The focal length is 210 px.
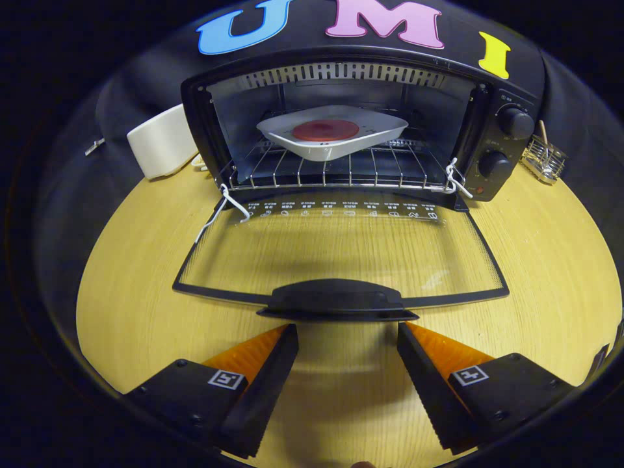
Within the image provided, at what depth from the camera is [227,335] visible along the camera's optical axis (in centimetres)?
14.8

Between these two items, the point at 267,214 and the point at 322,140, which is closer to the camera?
the point at 322,140

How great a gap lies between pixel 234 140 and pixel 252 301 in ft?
0.58

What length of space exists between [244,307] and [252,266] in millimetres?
43

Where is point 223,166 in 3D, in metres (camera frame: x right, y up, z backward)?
(-0.091, 0.076, -0.191)

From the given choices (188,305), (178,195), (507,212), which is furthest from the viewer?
(178,195)

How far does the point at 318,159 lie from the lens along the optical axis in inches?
6.84

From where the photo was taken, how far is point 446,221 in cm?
20.3

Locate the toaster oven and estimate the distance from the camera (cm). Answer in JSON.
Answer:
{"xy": [499, 130], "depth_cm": 11.1}

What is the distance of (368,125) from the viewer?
20.0cm

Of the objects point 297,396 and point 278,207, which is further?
point 278,207

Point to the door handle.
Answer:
(337,300)

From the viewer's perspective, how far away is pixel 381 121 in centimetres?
20.0

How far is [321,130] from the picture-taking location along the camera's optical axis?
0.19m

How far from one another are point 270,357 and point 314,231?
13.9 cm

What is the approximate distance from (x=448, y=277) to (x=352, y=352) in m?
0.11

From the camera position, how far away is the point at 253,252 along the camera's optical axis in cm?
19.8

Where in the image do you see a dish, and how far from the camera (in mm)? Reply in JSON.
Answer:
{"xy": [333, 133], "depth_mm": 186}

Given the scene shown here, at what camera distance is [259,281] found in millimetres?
177

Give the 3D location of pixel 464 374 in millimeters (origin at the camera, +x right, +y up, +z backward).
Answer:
(58, -66, -51)
